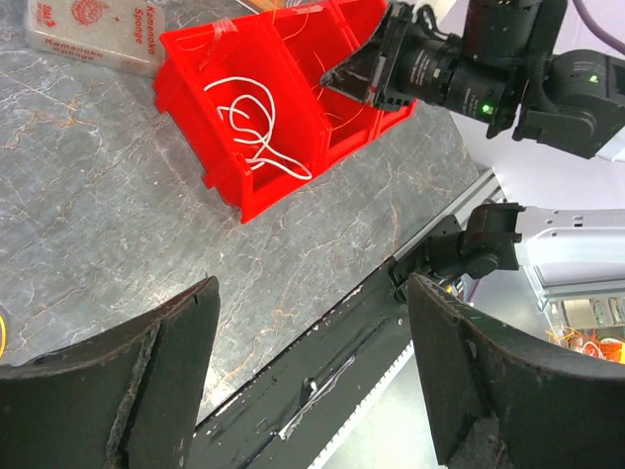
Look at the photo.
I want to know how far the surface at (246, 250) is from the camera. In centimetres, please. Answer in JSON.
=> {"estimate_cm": 42.4}
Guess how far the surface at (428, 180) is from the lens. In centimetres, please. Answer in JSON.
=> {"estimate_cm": 65.3}
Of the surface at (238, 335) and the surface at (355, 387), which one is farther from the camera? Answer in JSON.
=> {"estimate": "surface at (355, 387)"}
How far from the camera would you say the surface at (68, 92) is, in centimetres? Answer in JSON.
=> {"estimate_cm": 35.0}
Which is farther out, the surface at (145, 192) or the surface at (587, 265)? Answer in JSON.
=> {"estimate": "surface at (587, 265)"}
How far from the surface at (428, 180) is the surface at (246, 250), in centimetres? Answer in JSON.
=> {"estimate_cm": 36.9}
